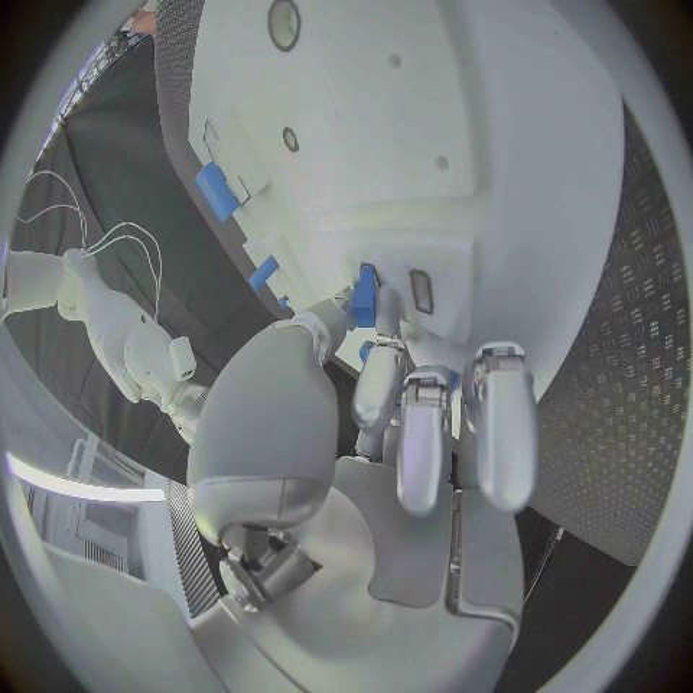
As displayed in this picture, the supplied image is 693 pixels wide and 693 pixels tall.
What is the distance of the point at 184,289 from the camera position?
776mm

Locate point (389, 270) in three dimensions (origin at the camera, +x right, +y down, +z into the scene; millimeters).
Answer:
(22, -36, 108)

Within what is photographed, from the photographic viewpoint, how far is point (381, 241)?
97 millimetres

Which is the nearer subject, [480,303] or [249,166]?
[480,303]

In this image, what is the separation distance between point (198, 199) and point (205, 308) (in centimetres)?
63.0

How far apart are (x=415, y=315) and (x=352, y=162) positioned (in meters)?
0.08

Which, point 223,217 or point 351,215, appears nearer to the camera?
point 351,215

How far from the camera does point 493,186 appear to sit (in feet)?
0.16

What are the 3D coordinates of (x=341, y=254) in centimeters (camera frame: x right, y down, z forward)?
(-0.6, -5.4, 13.6)

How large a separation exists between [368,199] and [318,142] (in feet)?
0.12

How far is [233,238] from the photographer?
38.1 centimetres

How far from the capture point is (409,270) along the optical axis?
96 mm

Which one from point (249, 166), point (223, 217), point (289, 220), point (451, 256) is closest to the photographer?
point (451, 256)

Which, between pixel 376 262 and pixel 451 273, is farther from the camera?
pixel 376 262

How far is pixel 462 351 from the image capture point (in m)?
0.11

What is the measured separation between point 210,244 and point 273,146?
1000 millimetres

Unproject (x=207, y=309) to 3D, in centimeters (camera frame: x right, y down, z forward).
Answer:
(-77.0, -16.5, 88.2)

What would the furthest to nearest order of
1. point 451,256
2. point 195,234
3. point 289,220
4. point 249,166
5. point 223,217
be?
1. point 195,234
2. point 223,217
3. point 289,220
4. point 249,166
5. point 451,256

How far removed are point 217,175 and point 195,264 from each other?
2.922ft

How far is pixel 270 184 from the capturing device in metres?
0.14

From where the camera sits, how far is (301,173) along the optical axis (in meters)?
0.10

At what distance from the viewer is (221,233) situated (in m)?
0.42

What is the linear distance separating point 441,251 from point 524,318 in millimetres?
47
